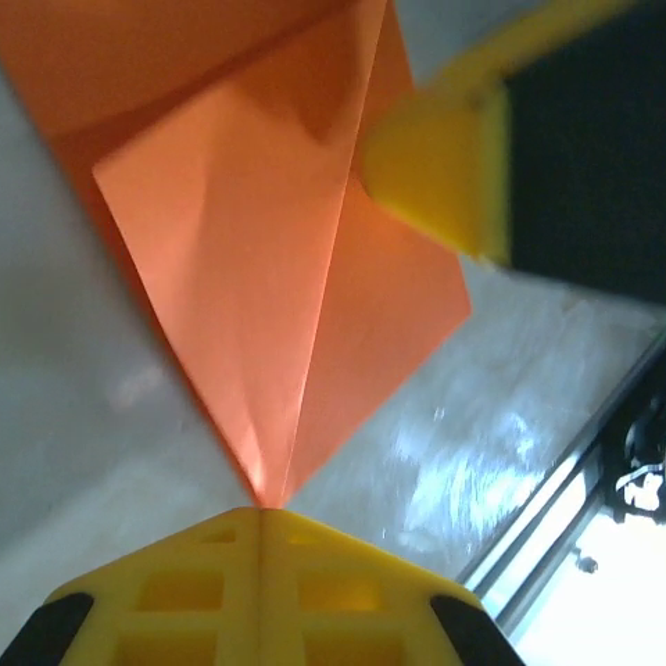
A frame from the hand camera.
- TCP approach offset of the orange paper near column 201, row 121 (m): 0.05
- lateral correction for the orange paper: left
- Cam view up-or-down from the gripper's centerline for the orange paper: up
